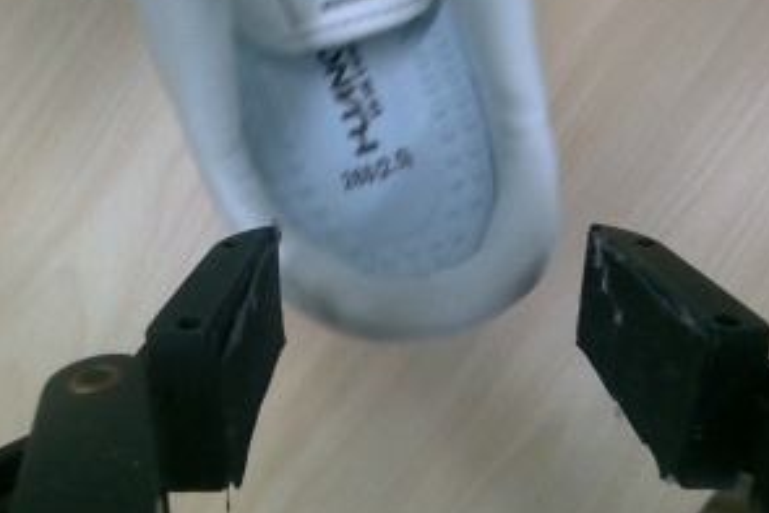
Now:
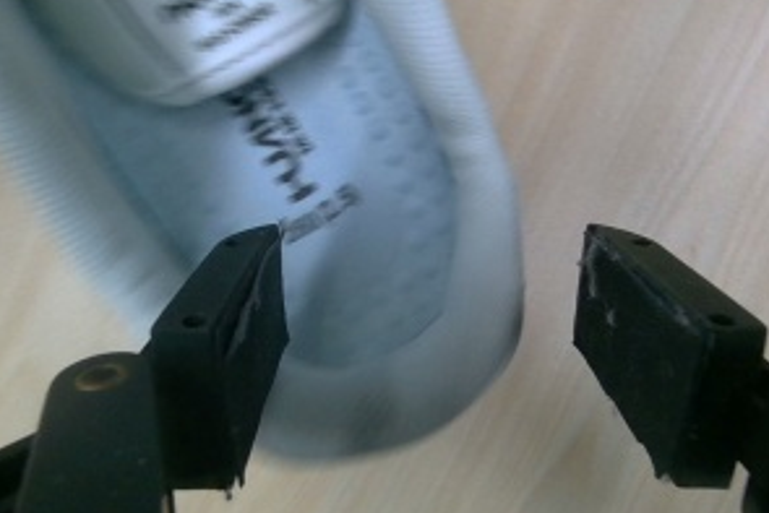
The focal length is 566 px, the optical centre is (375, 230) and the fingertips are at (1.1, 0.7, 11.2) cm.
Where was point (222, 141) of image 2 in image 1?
[310, 91]
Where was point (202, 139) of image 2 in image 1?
[293, 86]
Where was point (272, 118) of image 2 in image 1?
[355, 80]
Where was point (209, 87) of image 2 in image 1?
[314, 43]
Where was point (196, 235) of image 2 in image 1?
[273, 163]
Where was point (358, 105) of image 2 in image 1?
[427, 85]
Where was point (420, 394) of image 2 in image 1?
[435, 331]
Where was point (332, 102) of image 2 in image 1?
[407, 78]
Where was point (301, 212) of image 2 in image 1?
[361, 163]
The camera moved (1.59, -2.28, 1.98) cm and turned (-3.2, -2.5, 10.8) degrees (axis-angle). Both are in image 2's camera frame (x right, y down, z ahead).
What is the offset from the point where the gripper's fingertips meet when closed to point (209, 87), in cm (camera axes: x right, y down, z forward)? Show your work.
Match in image 1: (314, 43)
Lens distortion: small
With the camera's turn undone = (314, 43) rotated by (3.2, 2.5, -10.8) degrees = (300, 21)
Parallax in x = 300 − 209 = 91 px
Pixels from centre = 300 − 375 = -75 px
Depth = (focal length × move right − pixels from centre × move ahead) / parallax = (566 × 1.59 − (-75) × 1.98) / 91 = (899.94 − (-148.5)) / 91 = 1048.44 / 91 = 11.5 cm
Right of the camera = (x − centre x) × depth / focal length = (209 − 375) × 11.5 / 566 = -3.4 cm
Down from the camera = (y − centre y) × depth / focal length = (87 − 230) × 11.5 / 566 = -2.9 cm
From the fingertips = (right, down, depth) − fingertips = (-3.4, -2.9, 11.5) − (1.1, 0.7, 11.2) = (-4.5, -3.6, 0.3) cm
Would the fingertips close on that exact spot? no
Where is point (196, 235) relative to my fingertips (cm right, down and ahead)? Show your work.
Match in image 1: (273, 163)
Lens distortion: small
With the camera's turn undone = (273, 163) rotated by (3.2, 2.5, -10.8) degrees = (284, 150)
Parallax in x = 284 − 196 = 88 px
Pixels from centre = 284 − 375 = -91 px
Depth = (focal length × move right − pixels from centre × move ahead) / parallax = (566 × 1.59 − (-91) × 1.98) / 88 = (899.94 − (-180.18)) / 88 = 1080.12 / 88 = 12.3 cm
Right of the camera = (x − centre x) × depth / focal length = (196 − 375) × 12.3 / 566 = -3.9 cm
Down from the camera = (y − centre y) × depth / focal length = (235 − 230) × 12.3 / 566 = 0.1 cm
From the fingertips = (right, down, depth) − fingertips = (-3.9, 0.1, 12.3) − (1.1, 0.7, 11.2) = (-5.0, -0.6, 1.1) cm
Would the fingertips close on that exact spot? maybe
